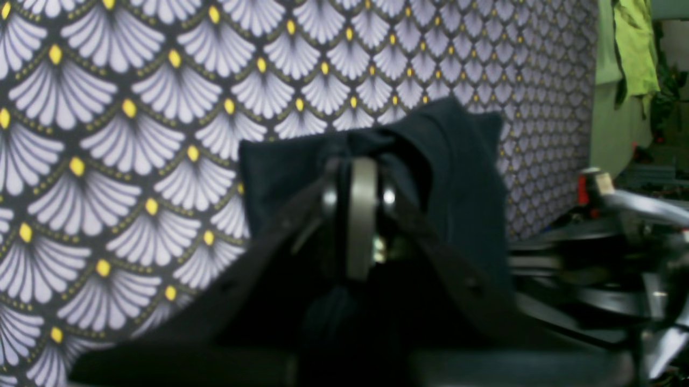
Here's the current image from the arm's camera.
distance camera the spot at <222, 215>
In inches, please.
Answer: 5.5 inches
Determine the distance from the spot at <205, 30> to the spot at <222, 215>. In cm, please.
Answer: 8.4 centimeters
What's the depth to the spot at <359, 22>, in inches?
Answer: 7.1 inches
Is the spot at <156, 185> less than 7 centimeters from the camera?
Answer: No
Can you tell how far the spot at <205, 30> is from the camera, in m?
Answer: 0.129 meters
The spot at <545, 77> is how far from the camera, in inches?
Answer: 14.7 inches
